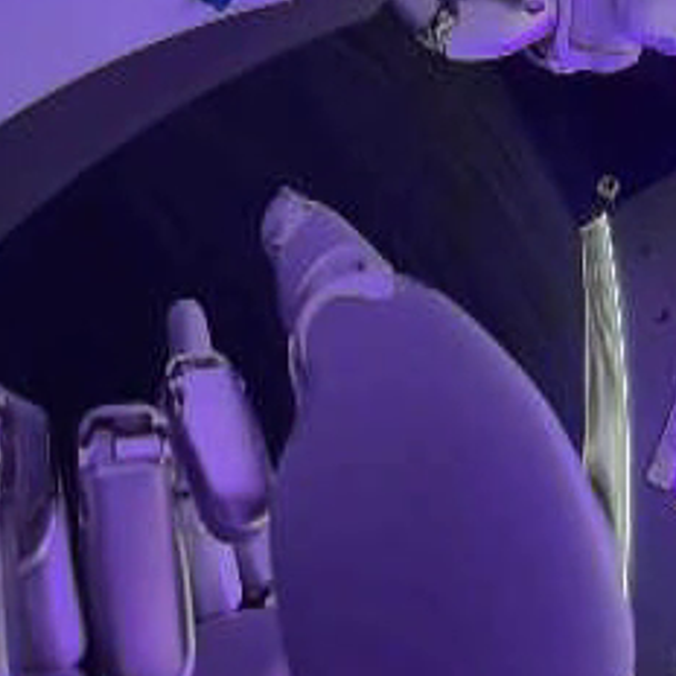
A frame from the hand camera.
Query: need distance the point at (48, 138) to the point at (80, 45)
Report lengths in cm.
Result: roughly 6.0 centimeters
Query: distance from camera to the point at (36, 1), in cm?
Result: roughly 11.4 centimeters
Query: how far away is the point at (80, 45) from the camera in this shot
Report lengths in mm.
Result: roughly 160 millimeters
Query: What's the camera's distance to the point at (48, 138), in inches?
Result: roughly 7.6 inches
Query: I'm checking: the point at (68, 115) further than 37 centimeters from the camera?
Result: no
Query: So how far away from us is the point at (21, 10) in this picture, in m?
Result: roughly 0.110 meters
